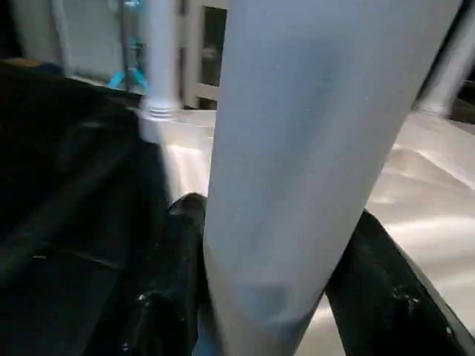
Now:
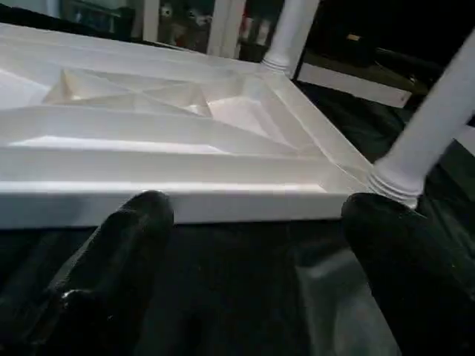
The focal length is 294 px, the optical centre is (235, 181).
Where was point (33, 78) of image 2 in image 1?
out of view
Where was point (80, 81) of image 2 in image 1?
out of view
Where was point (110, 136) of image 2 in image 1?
out of view
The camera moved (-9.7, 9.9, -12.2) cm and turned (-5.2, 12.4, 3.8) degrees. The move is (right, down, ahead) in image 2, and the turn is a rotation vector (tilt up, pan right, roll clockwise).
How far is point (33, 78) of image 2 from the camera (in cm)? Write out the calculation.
Match in image 1: out of view, so can't triangulate
Estimated depth ≈ 33.0 cm
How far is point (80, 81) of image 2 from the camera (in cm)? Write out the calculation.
Match in image 1: out of view, so can't triangulate
Estimated depth ≈ 29.4 cm
